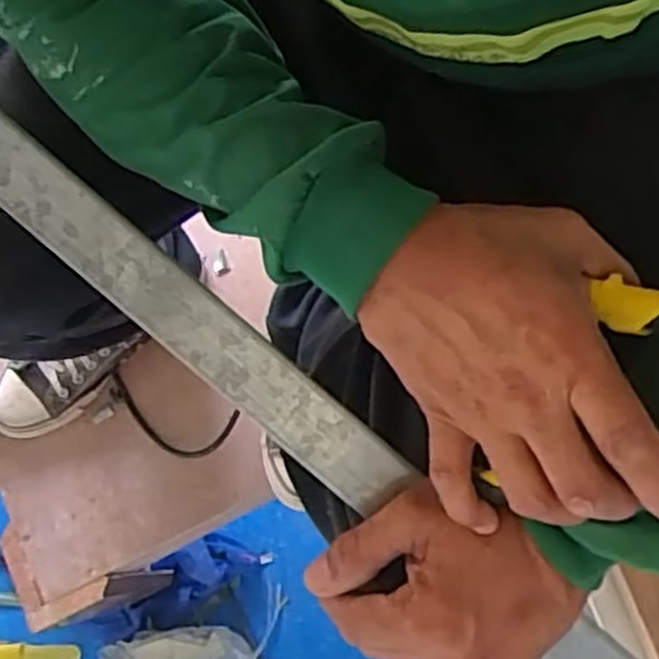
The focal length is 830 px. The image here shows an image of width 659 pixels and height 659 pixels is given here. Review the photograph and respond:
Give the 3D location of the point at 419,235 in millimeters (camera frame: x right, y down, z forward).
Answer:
(39, -42, 372)

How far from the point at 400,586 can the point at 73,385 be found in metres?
0.544

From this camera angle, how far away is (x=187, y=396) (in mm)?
887

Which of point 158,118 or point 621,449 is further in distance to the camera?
point 158,118

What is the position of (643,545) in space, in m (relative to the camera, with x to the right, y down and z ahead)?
(0.139, 0.096, 0.386)

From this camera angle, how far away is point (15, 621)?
54.97 inches

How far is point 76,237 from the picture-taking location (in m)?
0.410

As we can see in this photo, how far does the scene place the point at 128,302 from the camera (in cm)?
41.7

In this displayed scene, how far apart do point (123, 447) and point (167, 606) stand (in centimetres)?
59.9

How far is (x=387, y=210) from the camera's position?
0.375m

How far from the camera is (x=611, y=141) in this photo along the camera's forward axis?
0.468m

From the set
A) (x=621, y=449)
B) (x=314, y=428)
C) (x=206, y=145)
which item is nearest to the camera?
(x=621, y=449)

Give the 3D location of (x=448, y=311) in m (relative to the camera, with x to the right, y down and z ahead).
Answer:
(0.051, -0.008, 0.365)

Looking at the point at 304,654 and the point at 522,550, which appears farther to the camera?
the point at 304,654

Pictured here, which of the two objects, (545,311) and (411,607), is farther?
(411,607)

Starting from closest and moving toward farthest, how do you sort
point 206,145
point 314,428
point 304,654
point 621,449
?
point 621,449, point 206,145, point 314,428, point 304,654

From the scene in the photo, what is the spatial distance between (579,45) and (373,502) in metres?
0.251

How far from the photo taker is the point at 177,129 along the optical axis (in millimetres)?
390

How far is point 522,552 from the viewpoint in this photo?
40.6cm

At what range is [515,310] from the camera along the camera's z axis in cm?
35.4

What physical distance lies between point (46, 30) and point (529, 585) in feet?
1.161

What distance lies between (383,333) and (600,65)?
19.0 centimetres

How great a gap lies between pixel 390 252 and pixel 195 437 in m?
0.551
